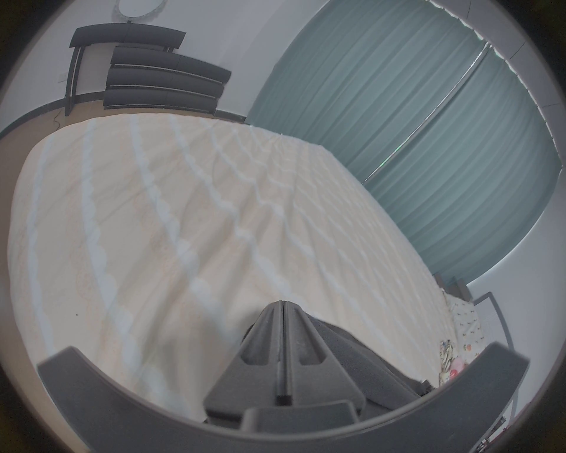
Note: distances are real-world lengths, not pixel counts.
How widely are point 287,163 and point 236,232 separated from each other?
31.6cm

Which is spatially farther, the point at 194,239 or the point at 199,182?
the point at 199,182

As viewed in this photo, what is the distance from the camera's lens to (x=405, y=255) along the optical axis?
62.2 cm

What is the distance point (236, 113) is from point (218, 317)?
244.3cm

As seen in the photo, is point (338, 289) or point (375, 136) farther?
point (375, 136)

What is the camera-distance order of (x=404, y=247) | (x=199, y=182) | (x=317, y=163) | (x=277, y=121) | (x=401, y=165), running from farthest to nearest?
(x=277, y=121) > (x=401, y=165) > (x=404, y=247) > (x=317, y=163) > (x=199, y=182)

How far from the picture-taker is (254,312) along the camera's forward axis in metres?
0.136

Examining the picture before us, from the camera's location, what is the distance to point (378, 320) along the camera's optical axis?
0.228 metres

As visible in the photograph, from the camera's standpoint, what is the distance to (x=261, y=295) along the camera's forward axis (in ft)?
0.494

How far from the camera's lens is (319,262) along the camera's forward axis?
0.236 m

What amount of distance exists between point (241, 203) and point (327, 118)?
167.5 centimetres

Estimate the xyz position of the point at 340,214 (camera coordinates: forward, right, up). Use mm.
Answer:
(411, 160, 34)

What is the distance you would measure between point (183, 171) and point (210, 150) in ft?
0.297

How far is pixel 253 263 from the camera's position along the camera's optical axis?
17.0 cm

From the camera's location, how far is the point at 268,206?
25.3 cm

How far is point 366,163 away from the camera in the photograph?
1297 millimetres

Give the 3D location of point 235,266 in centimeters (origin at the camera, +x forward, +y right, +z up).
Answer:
(15.6, -5.0, -4.2)

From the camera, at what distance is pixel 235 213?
0.204 meters

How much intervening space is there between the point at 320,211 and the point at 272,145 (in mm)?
273

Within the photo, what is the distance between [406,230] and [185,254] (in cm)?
173.4

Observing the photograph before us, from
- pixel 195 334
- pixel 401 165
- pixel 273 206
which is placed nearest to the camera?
pixel 195 334

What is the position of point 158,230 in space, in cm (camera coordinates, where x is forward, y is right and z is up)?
(12.6, -12.3, -0.4)
